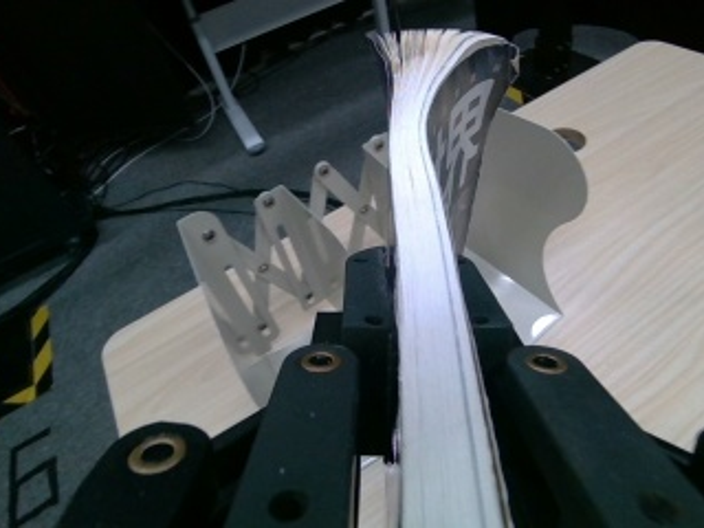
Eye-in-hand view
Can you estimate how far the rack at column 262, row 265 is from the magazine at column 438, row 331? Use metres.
0.33
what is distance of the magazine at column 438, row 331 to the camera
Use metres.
0.07
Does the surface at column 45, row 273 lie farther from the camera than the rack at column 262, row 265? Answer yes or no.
yes
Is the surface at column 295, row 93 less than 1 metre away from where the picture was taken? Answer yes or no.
no
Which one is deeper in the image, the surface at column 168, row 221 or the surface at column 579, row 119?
surface at column 168, row 221
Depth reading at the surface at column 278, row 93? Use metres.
2.13
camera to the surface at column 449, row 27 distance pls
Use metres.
2.18
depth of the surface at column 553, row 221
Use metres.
0.35
